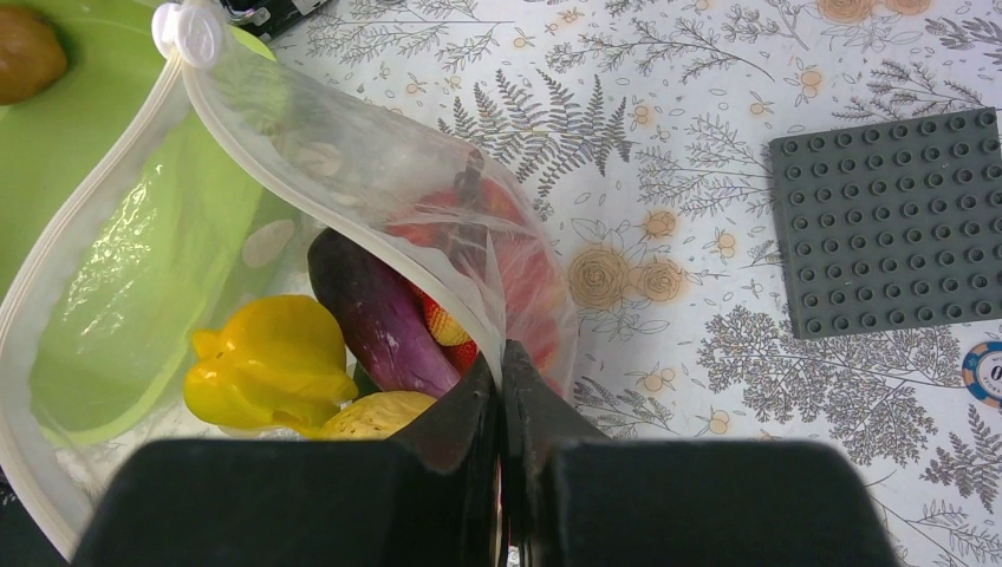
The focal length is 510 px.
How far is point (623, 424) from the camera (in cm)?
33.0
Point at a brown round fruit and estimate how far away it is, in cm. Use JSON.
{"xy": [26, 54], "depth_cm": 38.9}
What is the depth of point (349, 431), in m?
0.20
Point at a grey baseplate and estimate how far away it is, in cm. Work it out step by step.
Position in the image: (899, 219)
Edge pixels: (880, 123), (904, 328)
Apparent size = sqrt((904 - 880)^2 + (328 - 123)^2) = 206 px
Actual size: about 12.7 cm
Depth = focal length * actual size / apparent size = 510 * 12.7 / 206 = 31.4 cm
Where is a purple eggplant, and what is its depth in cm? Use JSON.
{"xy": [372, 312], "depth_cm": 24.3}
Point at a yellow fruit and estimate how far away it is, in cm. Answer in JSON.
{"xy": [266, 360], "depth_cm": 19.0}
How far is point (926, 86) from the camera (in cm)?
33.9
